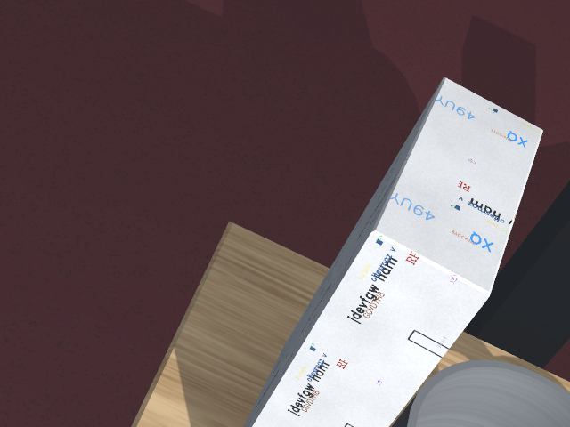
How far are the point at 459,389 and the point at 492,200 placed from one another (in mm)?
92

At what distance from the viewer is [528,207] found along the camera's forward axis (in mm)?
2145

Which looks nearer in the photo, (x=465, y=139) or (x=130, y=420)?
(x=465, y=139)

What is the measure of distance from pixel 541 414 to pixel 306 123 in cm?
167.7

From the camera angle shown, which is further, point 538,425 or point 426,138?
point 538,425

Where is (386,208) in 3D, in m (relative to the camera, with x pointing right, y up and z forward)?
(0.030, 0.001, 0.343)

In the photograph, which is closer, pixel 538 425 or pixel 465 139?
pixel 465 139

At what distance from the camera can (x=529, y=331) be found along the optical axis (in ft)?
5.763

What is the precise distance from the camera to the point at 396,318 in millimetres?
353

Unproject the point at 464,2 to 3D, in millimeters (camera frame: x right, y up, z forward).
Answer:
(394, 465, 2538)

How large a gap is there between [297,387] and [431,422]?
2.95 inches

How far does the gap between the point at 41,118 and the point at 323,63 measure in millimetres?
601

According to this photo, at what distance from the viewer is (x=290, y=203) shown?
6.356ft

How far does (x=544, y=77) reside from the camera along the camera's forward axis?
245.0 cm

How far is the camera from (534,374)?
1.380ft

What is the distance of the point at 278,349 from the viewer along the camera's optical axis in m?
0.513

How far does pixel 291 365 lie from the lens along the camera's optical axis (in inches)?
15.09

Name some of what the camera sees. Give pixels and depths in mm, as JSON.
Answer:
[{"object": "box", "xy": [406, 269], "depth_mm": 339}]
